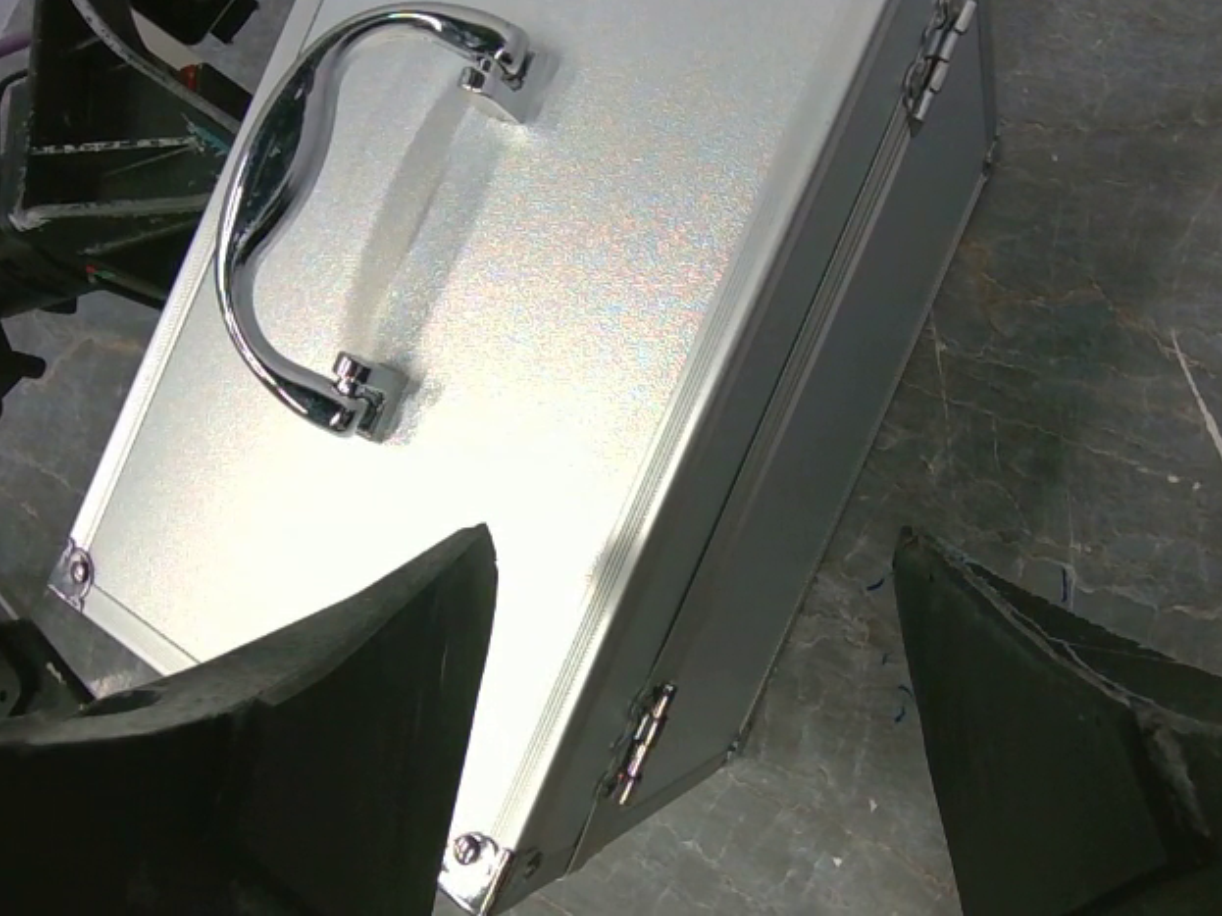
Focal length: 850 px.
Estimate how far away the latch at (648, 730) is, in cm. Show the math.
Actual size ≈ 3.2 cm
Endpoints: (617, 803), (668, 684)
Apparent size = √((668 - 617)² + (803 - 684)²) = 129 px
Distance from the camera = focal length × actual size / apparent size = 850 × 3.2 / 129 = 21.1 cm
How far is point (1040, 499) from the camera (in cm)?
29.2
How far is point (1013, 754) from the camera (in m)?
0.093
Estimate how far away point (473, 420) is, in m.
0.183
